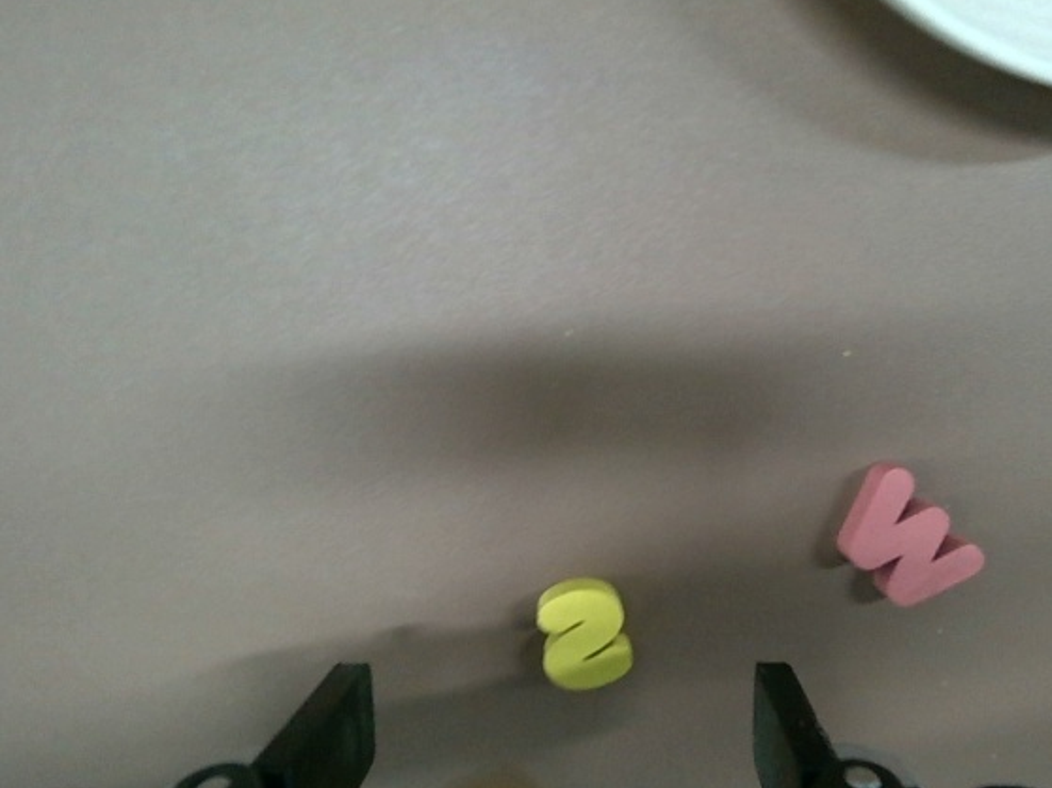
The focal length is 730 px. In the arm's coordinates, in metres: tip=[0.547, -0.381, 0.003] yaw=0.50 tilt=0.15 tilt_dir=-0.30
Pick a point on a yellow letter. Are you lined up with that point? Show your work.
Yellow letter: at (579, 613)
Spot straight below the gripper: (562, 678)
Gap right in the picture ≈ 0.004 m
Gap up in the picture ≈ 0.015 m
Picture right, in the arm's axes = (cos(yaw), sin(yaw)) = (cos(0.50), sin(0.50)) = (0.878, 0.479)
Picture up, in the arm's axes = (-sin(yaw), cos(yaw)) = (-0.479, 0.878)
Move = gap right · picture right + gap up · picture up = 0.004 · (0.878, 0.479) + 0.015 · (-0.479, 0.878) = (-0.004, 0.015) m
Target = tip + move = (0.547, -0.381) + (-0.004, 0.015) = (0.543, -0.366) m
Length of the move = √((-0.004)² + 0.015²) = 0.016 m
Lined up (within 0.02 m)? 0.016 < 0.02, so yes
